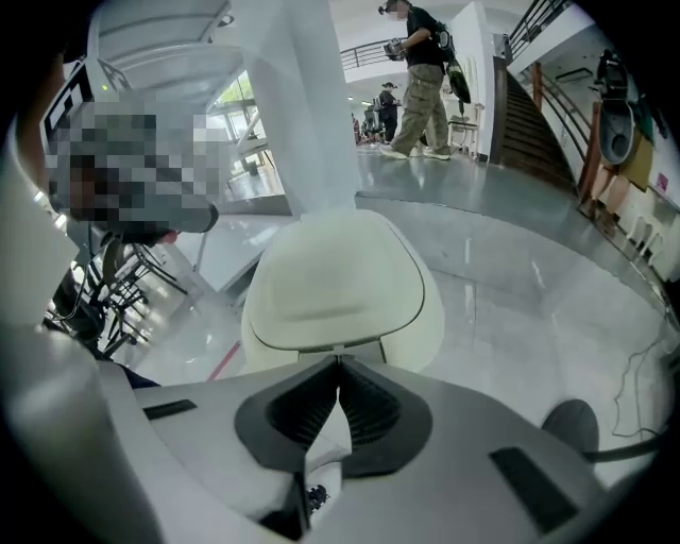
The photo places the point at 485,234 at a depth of 441mm.
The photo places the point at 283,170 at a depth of 512mm.
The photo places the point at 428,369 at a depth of 421mm.
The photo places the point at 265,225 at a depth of 884mm.
